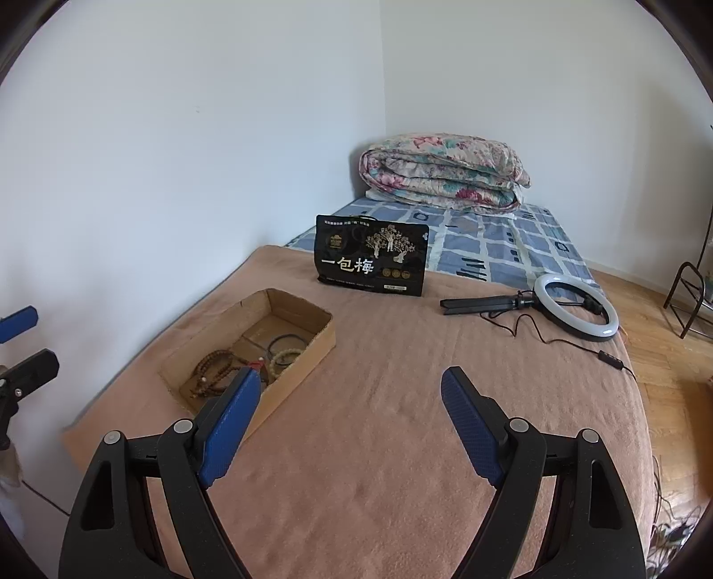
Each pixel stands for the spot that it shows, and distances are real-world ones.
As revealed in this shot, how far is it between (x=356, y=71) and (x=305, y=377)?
51.54 inches

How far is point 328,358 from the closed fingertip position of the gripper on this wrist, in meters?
0.32

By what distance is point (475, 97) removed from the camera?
1104 mm

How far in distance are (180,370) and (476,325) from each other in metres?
0.53

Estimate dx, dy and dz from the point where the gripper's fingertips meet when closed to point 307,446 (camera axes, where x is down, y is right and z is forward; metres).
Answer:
(0.155, -0.056, 0.181)

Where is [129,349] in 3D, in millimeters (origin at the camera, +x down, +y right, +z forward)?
(112, -464, 432)

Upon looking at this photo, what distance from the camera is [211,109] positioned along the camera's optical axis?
468 millimetres

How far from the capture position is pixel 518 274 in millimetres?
650

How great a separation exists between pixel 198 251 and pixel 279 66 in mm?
605

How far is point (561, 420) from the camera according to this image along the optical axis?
0.29 meters

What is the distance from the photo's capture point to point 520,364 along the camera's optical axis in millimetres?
391

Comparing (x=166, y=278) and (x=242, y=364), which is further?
(x=166, y=278)

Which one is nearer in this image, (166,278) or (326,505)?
(326,505)

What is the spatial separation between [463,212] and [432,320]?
76.3 centimetres

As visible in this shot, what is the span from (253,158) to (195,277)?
350 millimetres

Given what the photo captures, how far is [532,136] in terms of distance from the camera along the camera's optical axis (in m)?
1.08

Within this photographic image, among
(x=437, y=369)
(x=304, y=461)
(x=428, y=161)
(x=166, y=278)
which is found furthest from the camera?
(x=428, y=161)

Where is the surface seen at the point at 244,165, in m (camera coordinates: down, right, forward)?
(-0.345, -0.278, 0.626)

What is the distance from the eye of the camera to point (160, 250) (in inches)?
18.55

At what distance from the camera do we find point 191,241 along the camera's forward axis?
1.786ft

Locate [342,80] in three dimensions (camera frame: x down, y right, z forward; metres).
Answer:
(-0.916, -0.035, 0.902)

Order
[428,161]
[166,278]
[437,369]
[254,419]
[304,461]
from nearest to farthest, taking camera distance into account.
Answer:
[304,461]
[254,419]
[437,369]
[166,278]
[428,161]

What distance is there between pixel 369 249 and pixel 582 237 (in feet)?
5.14

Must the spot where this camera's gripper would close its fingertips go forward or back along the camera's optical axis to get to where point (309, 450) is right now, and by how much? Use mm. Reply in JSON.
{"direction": "forward", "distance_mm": 176}

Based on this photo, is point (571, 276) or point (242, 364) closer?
point (242, 364)

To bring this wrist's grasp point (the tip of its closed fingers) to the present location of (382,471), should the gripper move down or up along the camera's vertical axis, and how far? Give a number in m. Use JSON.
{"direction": "down", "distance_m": 0.173}

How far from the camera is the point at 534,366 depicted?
384 mm
